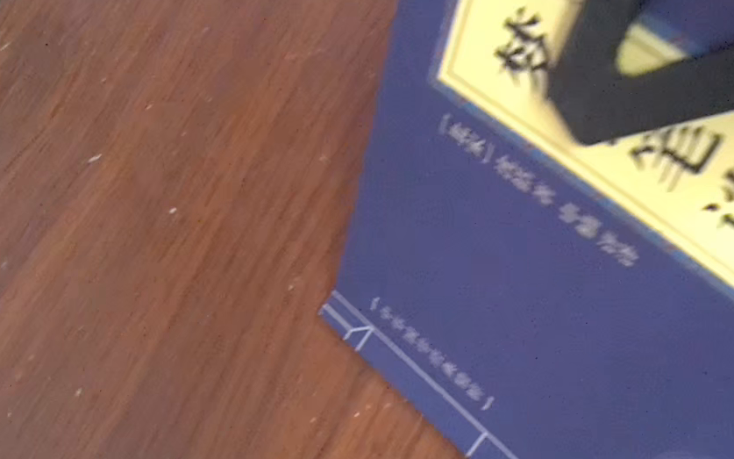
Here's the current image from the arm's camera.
Q: As seen in the photo, which lies farther from the camera: the point at [710, 400] or the point at [92, 438]?
[A] the point at [710, 400]
[B] the point at [92, 438]
A: [B]
Q: I want to know how far the point at [411, 47] is from the camera.
[A] 0.16 meters
[B] 0.09 meters
A: [A]
Q: Which object has the greater depth, the point at [331, 429] or the point at [3, 94]?
[A] the point at [331, 429]
[B] the point at [3, 94]
A: [B]
